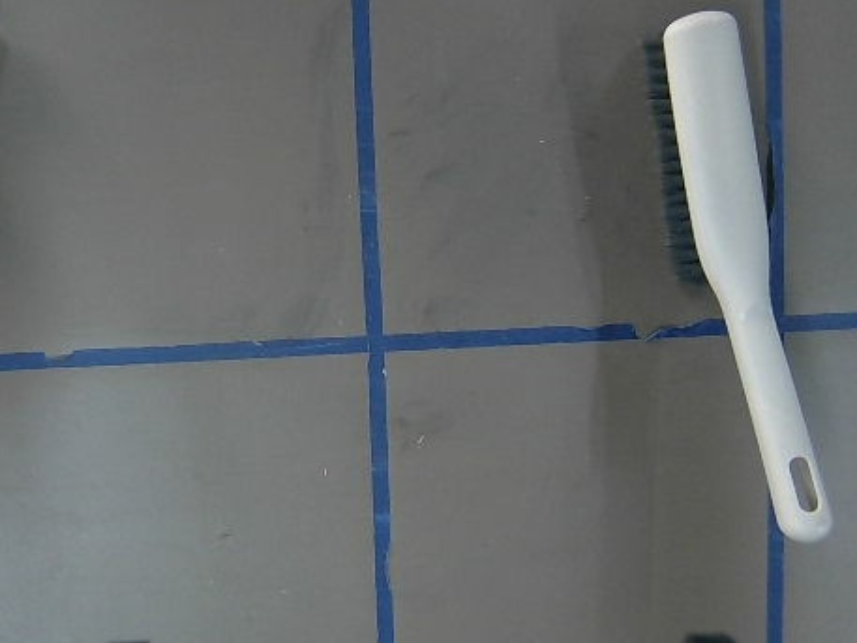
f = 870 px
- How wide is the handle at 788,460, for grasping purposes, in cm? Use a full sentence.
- The true width of the handle at 788,460 is 2.3 cm.
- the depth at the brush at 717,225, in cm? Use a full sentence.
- The brush at 717,225 has a depth from the camera of 45.5 cm.
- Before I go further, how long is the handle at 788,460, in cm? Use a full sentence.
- Lengthwise, the handle at 788,460 comes in at around 12.2 cm.
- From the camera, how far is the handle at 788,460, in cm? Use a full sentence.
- The distance between the lens and the handle at 788,460 is 44.6 cm.
